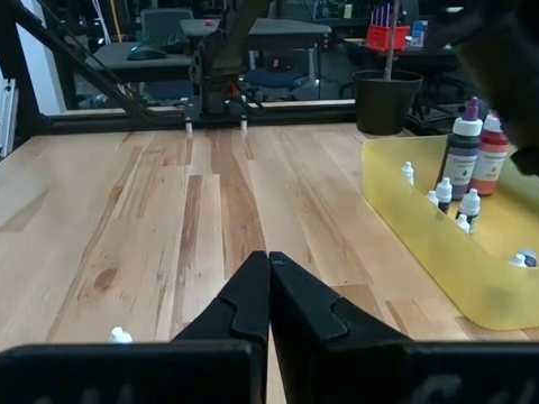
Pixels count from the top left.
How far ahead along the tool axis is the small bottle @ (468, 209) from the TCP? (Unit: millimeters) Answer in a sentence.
Along where the gripper points, the separation between its tips and the small bottle @ (468, 209) is 249 millimeters.
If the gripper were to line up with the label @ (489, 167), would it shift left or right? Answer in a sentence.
In this image, the label @ (489, 167) sits on the gripper's right.
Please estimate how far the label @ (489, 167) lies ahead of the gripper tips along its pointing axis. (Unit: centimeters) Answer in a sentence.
The along-axis distance from the fingertips to the label @ (489, 167) works out to 32.7 centimeters.
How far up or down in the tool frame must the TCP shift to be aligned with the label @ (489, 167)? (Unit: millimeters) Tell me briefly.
Shift 56 millimeters down.
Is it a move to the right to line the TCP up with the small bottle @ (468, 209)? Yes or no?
yes
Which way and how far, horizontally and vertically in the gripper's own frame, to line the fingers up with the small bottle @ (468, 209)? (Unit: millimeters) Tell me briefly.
The gripper should go 228 millimeters right and 79 millimeters down.
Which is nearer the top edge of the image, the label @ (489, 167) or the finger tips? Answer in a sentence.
The label @ (489, 167) is closer to the top edge than the finger tips.
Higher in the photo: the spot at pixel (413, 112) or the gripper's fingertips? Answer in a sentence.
In the photo, the spot at pixel (413, 112) appears higher than the gripper's fingertips.
